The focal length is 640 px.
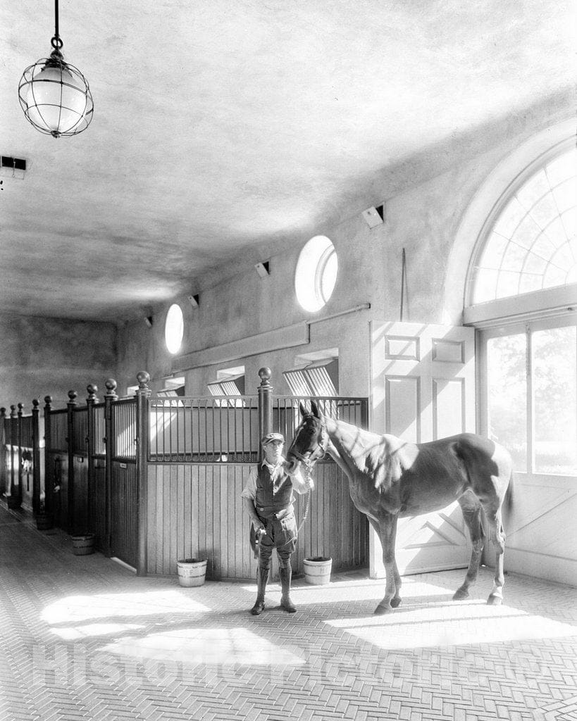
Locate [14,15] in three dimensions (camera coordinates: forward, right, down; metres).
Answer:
(4.39, -1.89, -2.38)

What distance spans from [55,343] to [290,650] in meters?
14.3

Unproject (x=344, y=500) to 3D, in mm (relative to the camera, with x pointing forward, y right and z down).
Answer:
(6543, 579, 1436)

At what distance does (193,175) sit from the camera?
24.1 feet

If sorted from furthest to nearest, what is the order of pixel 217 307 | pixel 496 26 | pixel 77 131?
pixel 217 307, pixel 496 26, pixel 77 131

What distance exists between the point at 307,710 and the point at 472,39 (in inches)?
181

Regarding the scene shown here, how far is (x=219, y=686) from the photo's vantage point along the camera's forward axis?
3.62m

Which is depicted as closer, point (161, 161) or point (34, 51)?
point (34, 51)

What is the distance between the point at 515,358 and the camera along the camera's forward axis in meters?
6.46

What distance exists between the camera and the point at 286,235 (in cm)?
966

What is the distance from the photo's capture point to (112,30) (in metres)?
4.56

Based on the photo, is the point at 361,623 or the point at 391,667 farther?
the point at 361,623

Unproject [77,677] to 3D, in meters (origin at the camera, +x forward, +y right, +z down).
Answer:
(3.76, -1.25, 1.87)

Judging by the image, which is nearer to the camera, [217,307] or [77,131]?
[77,131]

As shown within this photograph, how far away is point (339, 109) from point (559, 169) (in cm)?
213

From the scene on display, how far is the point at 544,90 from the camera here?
17.8 feet

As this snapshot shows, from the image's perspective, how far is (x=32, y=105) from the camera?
342 centimetres

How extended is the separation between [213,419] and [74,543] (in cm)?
247

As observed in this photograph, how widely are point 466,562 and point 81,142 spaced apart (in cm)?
581

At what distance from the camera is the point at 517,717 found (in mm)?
3262

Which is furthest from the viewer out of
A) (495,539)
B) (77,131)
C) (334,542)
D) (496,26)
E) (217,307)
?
(217,307)

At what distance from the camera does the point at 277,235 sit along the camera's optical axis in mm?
9727

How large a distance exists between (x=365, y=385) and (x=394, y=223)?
1957mm
